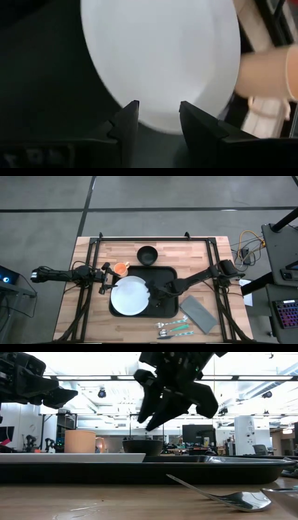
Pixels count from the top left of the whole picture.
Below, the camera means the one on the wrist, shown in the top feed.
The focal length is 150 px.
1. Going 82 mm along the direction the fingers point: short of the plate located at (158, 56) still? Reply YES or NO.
YES
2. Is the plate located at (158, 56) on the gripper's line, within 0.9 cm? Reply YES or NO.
NO
